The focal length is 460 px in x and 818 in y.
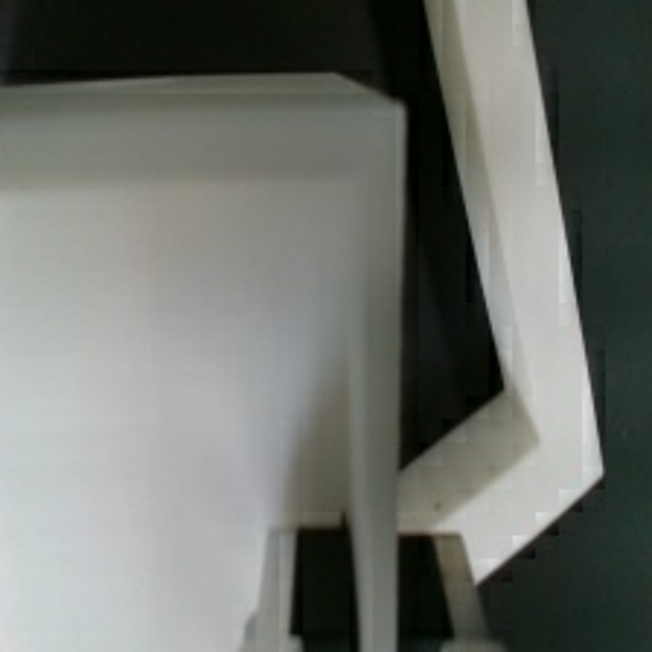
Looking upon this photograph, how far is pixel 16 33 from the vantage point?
15.3cm

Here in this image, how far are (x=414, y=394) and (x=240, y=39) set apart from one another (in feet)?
0.329

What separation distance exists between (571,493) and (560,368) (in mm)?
29

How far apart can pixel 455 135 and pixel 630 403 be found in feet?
0.337

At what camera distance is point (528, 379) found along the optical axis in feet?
0.529

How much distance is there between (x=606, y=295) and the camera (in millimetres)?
185

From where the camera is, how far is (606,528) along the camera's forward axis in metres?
0.203

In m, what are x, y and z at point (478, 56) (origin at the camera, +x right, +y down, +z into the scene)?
(0.046, -0.046, 0.142)

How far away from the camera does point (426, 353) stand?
18.3 cm

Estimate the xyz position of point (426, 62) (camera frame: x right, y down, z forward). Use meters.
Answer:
(0.034, -0.052, 0.164)

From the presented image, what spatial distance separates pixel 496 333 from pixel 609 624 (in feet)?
0.346

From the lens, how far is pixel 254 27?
0.159 metres

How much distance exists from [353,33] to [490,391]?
96 mm

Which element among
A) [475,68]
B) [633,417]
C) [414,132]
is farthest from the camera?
[633,417]

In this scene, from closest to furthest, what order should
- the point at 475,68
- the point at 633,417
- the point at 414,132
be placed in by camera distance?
the point at 475,68, the point at 414,132, the point at 633,417

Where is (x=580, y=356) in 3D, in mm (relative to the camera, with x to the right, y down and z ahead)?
(86, 7, 160)

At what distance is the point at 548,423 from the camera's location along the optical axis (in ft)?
0.536

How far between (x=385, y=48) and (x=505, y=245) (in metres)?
0.056

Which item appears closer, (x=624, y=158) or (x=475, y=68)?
(x=475, y=68)

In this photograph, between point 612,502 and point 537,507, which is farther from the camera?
point 612,502

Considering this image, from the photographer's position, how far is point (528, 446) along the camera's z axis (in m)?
0.169

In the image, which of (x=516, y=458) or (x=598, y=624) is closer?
(x=516, y=458)

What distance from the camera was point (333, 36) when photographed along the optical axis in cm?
16.1
